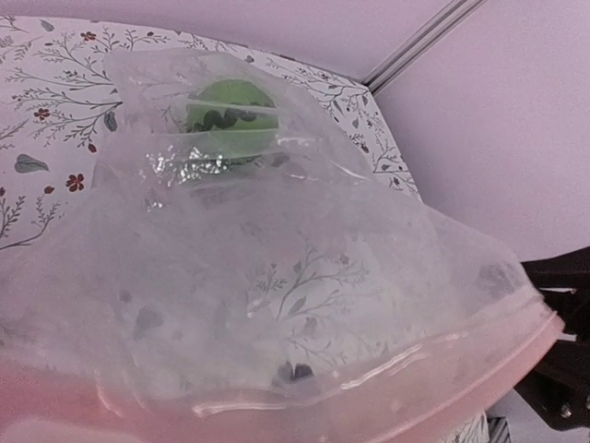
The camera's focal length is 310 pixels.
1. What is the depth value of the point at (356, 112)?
50.2 cm
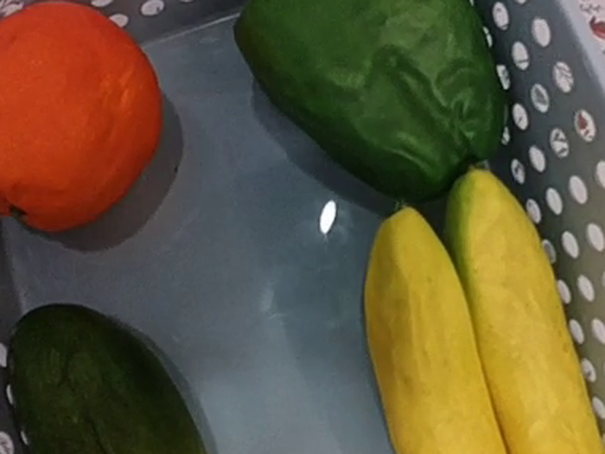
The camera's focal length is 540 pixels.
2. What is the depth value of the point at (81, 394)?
14.3 cm
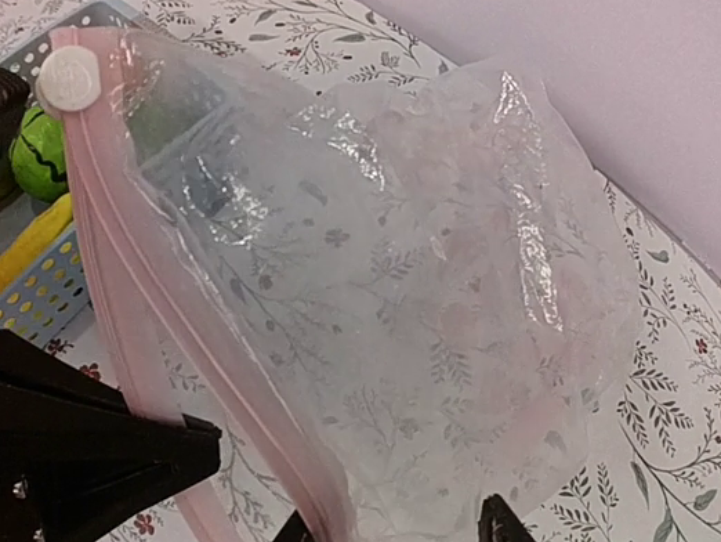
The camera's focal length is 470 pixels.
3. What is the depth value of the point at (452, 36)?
43.7 cm
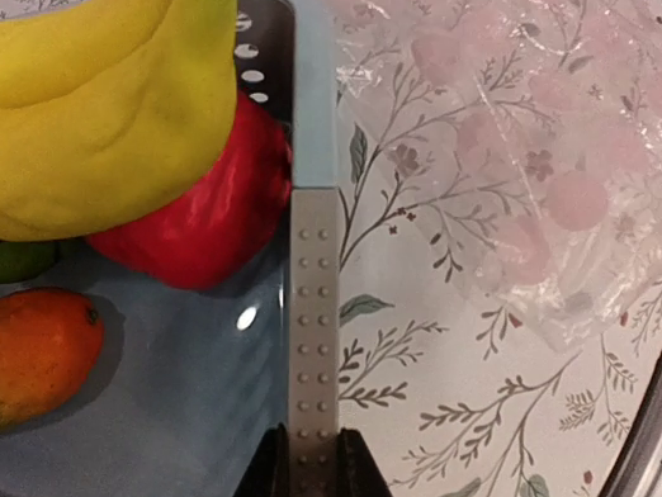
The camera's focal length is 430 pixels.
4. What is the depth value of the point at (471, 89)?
20.6 cm
